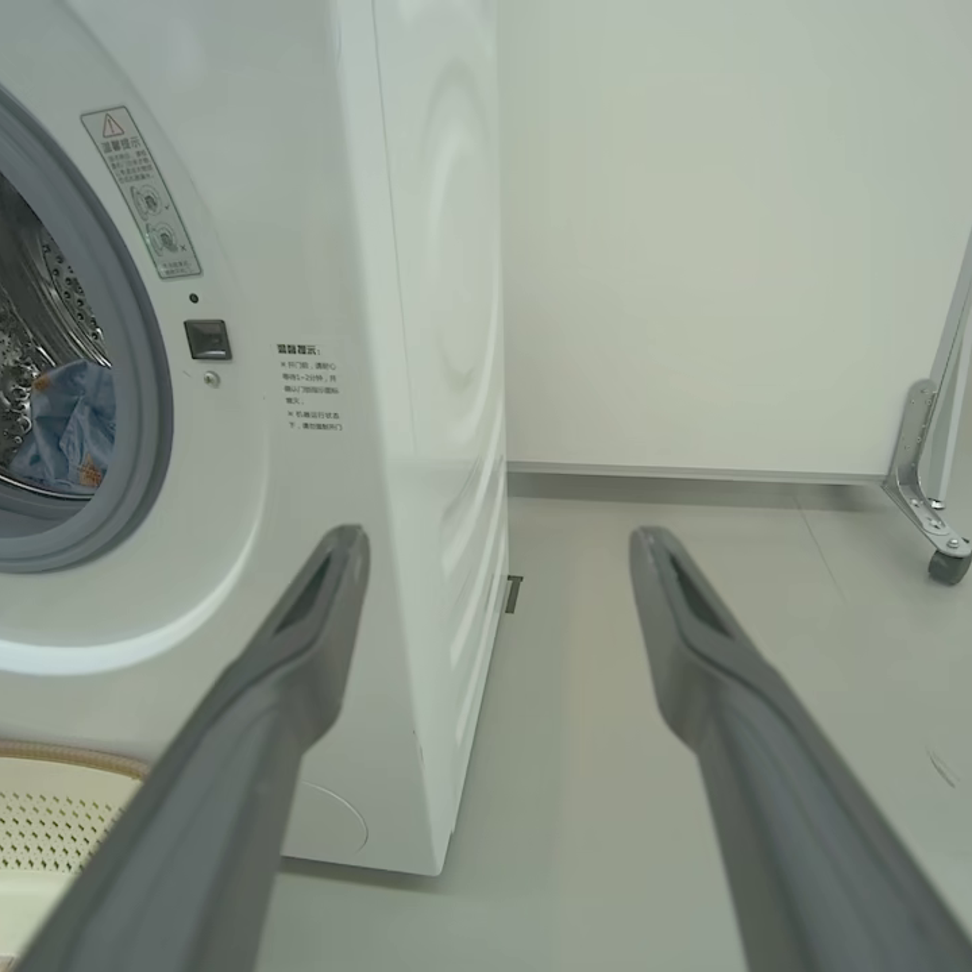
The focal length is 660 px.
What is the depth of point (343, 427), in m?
0.356
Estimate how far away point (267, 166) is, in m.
0.297
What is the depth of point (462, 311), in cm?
52.4
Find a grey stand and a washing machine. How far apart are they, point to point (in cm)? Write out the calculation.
Grey stand: pixel (902, 483), depth ≈ 101.7 cm
Washing machine: pixel (50, 184), depth ≈ 32.8 cm
Gap in the image plane ≈ 88.9 cm
Depth gap = 101.7 − 32.8 = 68.9 cm
Total distance = √(gap in the image plane² + depth gap²) = √(88.9² + 68.9²) = 112.5 cm
